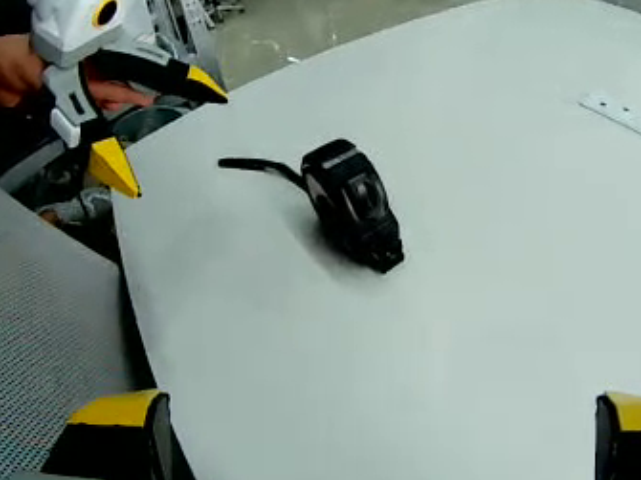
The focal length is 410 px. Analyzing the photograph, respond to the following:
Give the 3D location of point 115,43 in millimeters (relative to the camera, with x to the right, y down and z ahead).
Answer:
(-182, -163, 289)

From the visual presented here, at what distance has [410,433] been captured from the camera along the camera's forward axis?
23.5cm

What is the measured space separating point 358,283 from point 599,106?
403 mm

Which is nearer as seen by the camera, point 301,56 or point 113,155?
point 113,155

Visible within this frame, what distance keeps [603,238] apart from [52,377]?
45.7 cm

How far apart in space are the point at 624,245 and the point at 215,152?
0.485 metres

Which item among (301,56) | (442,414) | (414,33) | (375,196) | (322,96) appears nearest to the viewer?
(442,414)

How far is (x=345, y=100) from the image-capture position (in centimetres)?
54.0

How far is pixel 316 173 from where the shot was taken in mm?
314

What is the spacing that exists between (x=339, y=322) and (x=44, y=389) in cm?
23.0

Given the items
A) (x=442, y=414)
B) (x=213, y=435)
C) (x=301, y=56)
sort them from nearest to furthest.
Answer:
1. (x=442, y=414)
2. (x=213, y=435)
3. (x=301, y=56)

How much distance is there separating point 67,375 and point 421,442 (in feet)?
0.844

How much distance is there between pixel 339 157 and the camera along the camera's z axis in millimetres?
310

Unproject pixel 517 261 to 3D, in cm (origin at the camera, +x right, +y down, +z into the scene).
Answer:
(15.8, 1.9, 30.2)

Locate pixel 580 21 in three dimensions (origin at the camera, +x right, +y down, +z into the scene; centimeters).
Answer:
(53.6, -45.6, 63.3)

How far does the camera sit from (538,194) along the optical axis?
344mm

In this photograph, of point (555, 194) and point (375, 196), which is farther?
point (555, 194)

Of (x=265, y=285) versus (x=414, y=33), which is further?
(x=414, y=33)

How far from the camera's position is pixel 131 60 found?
0.295 meters

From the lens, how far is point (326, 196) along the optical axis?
1.052 ft

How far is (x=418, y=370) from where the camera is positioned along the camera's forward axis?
264 mm

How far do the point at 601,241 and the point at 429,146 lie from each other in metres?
0.214

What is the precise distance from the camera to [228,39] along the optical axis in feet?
11.525
